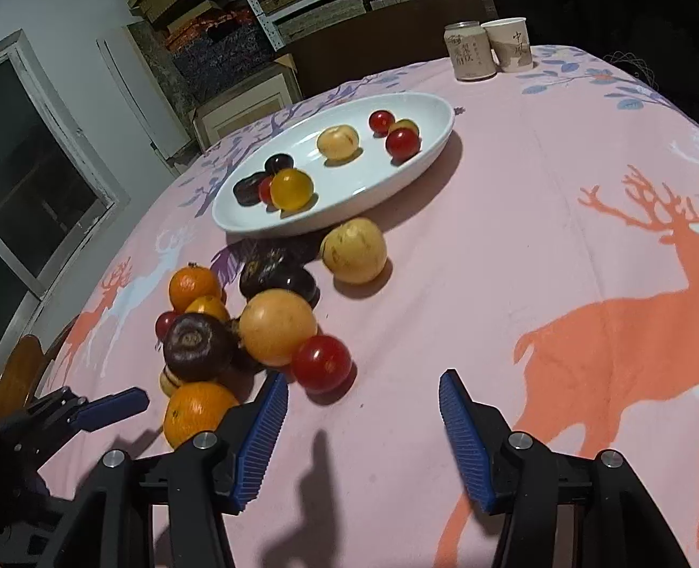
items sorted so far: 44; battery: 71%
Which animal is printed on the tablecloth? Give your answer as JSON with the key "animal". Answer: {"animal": "deer"}
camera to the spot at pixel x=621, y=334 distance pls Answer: 0.113m.
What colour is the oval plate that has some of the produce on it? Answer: White
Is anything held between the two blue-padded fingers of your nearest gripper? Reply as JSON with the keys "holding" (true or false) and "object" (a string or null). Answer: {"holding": false, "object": null}
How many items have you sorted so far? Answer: 44 items
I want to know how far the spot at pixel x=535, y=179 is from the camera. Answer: 0.204m.
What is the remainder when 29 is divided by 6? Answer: 5
